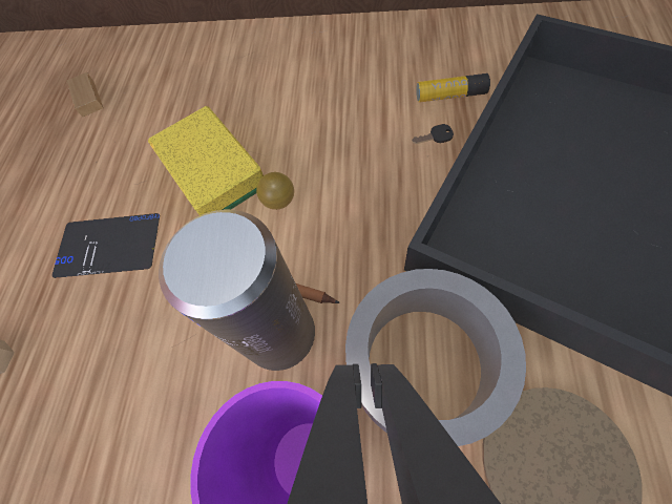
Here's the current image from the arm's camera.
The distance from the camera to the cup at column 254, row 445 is 21.8 centimetres.
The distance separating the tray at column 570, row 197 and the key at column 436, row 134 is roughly 12.3 centimetres.
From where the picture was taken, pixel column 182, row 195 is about 35.4 centimetres away.
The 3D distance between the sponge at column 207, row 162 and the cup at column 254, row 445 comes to 22.7 centimetres.
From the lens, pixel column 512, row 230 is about 30.7 centimetres away.
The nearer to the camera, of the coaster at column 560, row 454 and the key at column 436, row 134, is the coaster.
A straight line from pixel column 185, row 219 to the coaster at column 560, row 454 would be 32.4 centimetres long.
